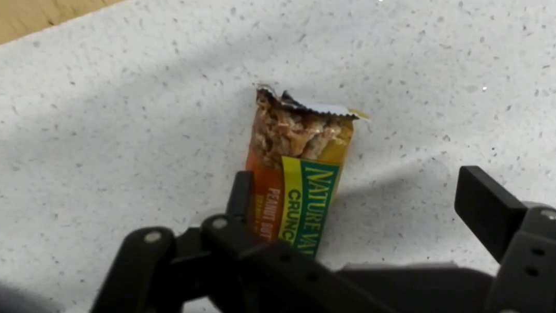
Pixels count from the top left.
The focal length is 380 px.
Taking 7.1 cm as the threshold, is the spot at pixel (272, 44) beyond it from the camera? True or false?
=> true
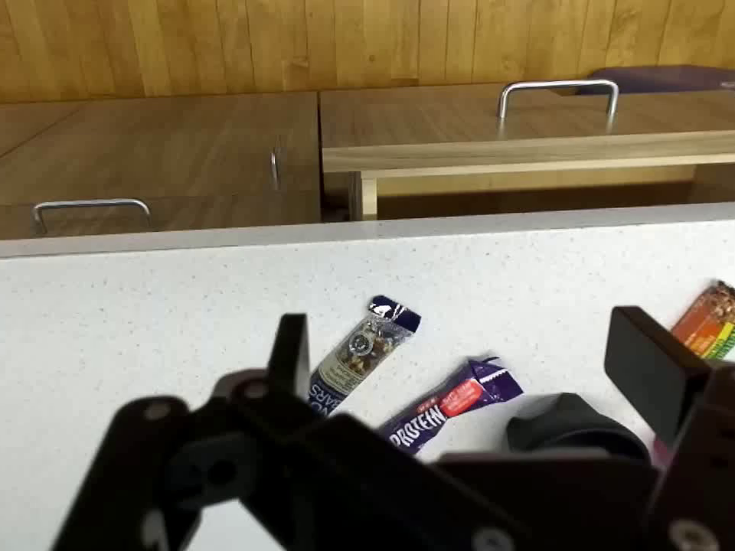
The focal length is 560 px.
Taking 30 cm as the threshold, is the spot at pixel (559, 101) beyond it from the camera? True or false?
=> true
